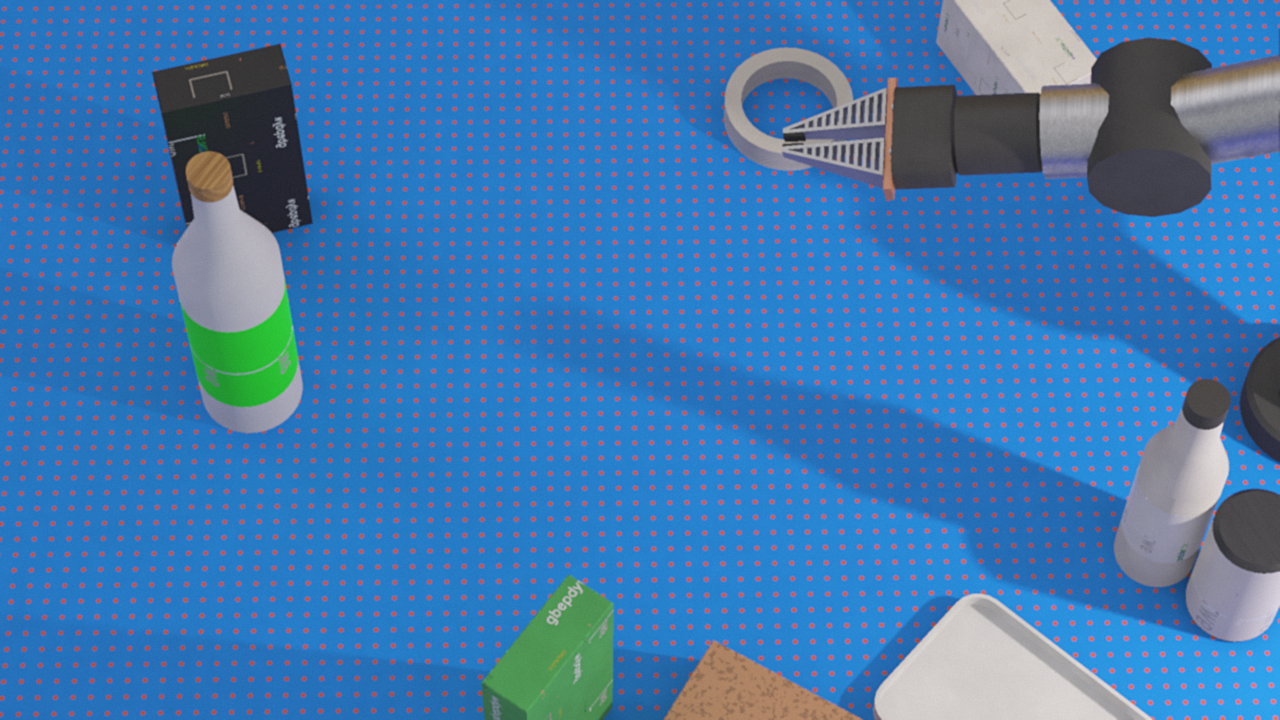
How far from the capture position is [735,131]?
7.947ft

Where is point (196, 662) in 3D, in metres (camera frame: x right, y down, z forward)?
(-0.319, 0.218, 2.213)

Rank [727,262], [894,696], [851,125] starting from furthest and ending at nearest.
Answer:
[727,262] → [894,696] → [851,125]

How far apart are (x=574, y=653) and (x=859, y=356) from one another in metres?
0.428

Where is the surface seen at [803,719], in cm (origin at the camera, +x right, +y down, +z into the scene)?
(11.5, 25.2, 215.5)

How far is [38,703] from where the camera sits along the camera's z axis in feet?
7.205

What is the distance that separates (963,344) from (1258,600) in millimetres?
321

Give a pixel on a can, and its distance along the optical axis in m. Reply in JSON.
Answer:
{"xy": [1238, 568], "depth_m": 2.132}

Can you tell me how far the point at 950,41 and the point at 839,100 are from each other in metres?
0.108

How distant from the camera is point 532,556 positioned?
2.258 m

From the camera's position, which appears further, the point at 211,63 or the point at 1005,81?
the point at 1005,81

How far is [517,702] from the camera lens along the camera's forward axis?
2.009m

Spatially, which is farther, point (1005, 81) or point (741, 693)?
point (1005, 81)

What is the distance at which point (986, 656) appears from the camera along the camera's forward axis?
2.219 metres

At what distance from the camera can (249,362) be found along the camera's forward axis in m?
2.217

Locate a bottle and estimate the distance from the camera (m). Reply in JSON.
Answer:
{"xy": [1175, 490], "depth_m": 2.128}

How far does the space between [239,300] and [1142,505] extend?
25.62 inches

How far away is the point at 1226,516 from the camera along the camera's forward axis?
84.42 inches

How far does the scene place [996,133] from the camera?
2027 mm
